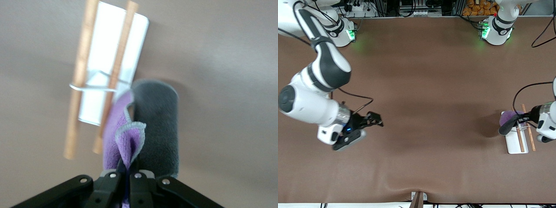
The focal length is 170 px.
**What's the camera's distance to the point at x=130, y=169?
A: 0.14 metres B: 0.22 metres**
A

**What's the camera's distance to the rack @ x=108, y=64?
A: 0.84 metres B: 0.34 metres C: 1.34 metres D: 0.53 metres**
B

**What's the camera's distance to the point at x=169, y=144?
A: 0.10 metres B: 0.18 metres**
B

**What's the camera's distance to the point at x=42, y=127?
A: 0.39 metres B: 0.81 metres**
A

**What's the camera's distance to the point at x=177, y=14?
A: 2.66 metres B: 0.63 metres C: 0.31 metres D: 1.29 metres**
C

